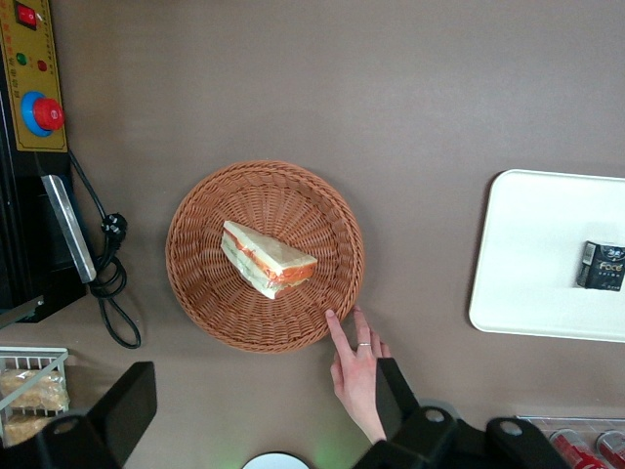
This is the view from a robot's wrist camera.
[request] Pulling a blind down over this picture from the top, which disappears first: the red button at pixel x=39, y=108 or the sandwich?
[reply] the red button
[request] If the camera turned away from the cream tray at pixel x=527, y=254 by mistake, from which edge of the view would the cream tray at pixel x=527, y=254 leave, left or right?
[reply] right
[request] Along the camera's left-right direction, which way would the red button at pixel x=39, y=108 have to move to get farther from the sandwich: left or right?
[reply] left
